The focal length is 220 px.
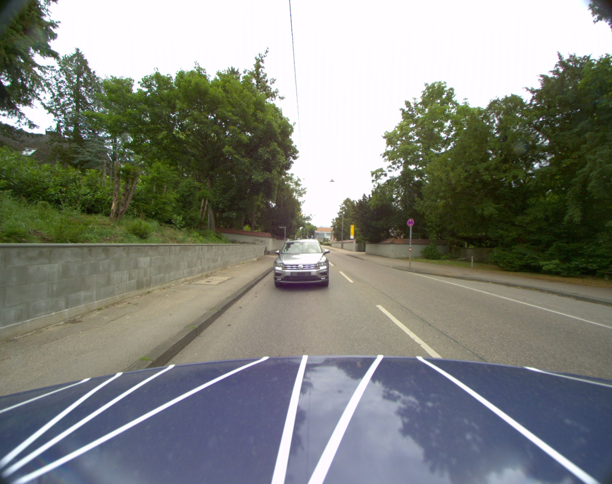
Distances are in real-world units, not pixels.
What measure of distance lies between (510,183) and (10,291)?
16133 millimetres

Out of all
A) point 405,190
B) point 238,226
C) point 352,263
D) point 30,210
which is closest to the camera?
point 30,210

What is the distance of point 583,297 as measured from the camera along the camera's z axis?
278 inches

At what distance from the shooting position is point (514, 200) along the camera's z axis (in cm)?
1241

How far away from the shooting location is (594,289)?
27.1 ft

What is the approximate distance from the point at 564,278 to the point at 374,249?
702 inches

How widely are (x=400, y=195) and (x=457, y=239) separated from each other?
7647 mm

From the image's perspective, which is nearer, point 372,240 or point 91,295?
point 91,295

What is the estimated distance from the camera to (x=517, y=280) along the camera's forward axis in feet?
32.6

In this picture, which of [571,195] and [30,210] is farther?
[571,195]

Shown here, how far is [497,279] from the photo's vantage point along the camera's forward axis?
1028 centimetres

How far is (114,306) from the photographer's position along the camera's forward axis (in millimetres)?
4539

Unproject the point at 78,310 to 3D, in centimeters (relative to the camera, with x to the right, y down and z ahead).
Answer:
(-391, 117, 380)

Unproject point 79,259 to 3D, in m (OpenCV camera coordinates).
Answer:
(-3.90, 0.31, 3.81)

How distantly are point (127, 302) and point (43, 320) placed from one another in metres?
1.58

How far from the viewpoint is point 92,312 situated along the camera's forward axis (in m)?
4.05

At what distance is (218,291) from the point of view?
6673mm

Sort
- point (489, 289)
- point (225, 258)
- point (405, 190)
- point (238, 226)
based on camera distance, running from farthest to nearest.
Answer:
point (238, 226)
point (405, 190)
point (225, 258)
point (489, 289)

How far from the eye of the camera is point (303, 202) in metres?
37.9

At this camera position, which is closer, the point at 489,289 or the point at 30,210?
the point at 30,210

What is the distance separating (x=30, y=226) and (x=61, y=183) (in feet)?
7.90

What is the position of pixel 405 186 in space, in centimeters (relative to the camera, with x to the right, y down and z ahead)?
(1000, -559, 2246)

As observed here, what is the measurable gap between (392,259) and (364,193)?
9.83 m
